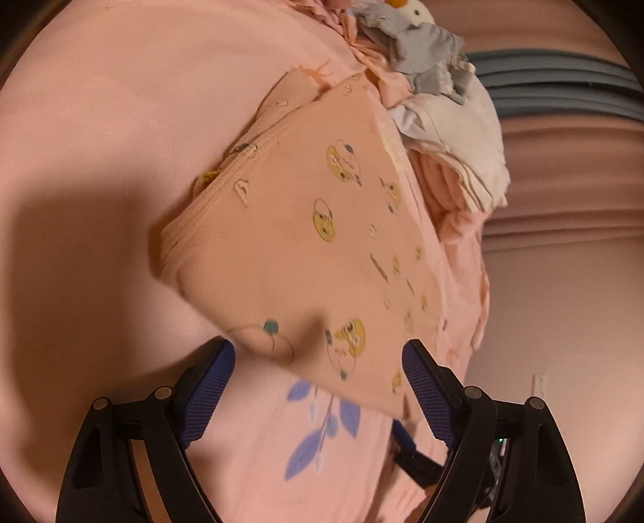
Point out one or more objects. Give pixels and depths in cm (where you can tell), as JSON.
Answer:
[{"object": "folded peach garment", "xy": [306, 241], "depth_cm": 14.4}, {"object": "ribbed cuff", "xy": [192, 229], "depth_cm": 8.9}, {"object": "pink bedsheet", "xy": [101, 162]}]

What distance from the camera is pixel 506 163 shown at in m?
0.933

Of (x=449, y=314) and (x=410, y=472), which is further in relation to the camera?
(x=449, y=314)

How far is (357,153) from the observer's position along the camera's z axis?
8.14 inches

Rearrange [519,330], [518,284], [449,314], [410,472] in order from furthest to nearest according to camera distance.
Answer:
[518,284] → [519,330] → [449,314] → [410,472]

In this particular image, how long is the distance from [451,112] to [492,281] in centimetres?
136.8

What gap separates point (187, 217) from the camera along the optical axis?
8.7cm

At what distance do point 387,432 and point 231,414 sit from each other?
20.4 cm

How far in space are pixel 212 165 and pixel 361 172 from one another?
0.471ft

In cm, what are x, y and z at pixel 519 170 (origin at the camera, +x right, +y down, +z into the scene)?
(105.2, -56.5, 91.5)

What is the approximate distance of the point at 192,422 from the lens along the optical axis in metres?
0.064

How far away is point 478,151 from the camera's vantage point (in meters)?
0.328

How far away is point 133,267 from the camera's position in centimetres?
7.4

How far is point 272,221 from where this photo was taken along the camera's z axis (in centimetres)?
12.5

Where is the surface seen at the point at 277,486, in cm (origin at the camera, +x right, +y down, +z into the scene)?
(-2.7, 13.1, 11.1)

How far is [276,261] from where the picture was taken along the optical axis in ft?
0.413

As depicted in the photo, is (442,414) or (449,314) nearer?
(442,414)

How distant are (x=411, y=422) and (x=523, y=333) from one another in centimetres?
124.4
